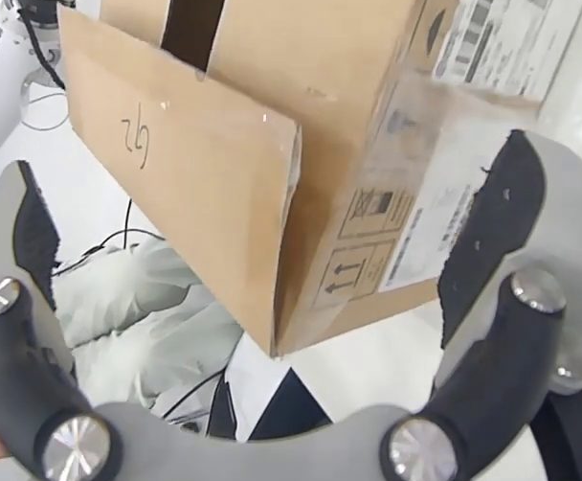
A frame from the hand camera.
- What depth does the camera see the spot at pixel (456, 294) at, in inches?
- 3.9 inches
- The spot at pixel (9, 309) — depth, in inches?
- 3.0 inches
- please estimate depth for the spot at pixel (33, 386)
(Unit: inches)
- 2.7 inches
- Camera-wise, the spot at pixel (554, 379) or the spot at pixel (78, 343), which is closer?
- the spot at pixel (554, 379)
